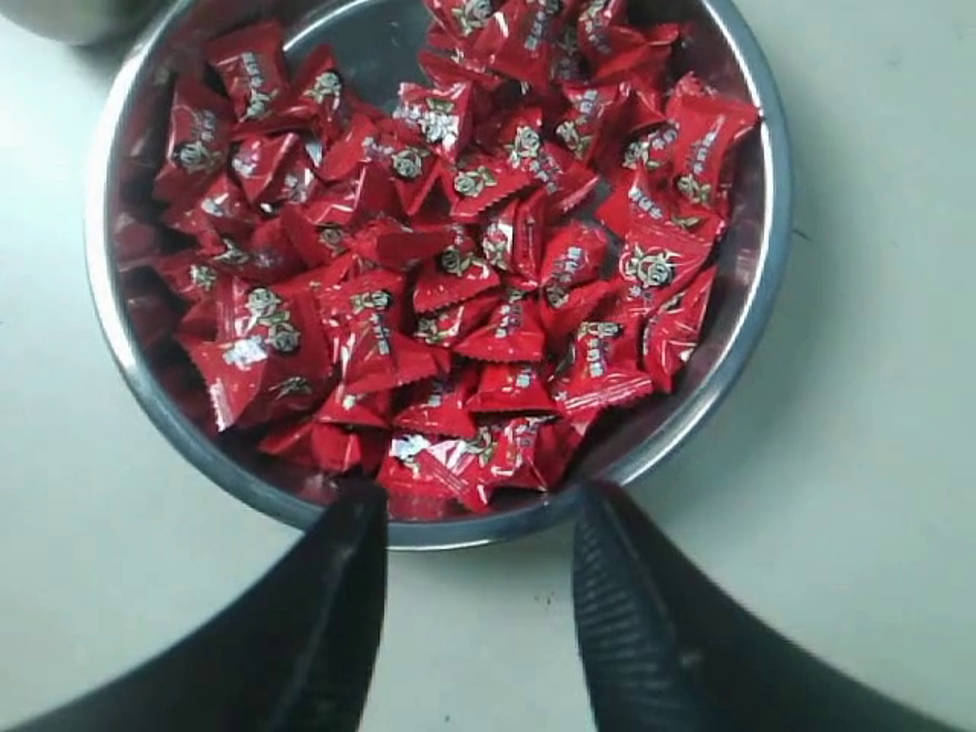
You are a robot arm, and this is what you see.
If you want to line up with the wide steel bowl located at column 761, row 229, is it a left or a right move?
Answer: right
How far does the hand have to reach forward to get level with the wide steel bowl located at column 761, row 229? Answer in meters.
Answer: 0.134 meters
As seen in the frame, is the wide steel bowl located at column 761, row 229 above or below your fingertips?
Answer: above
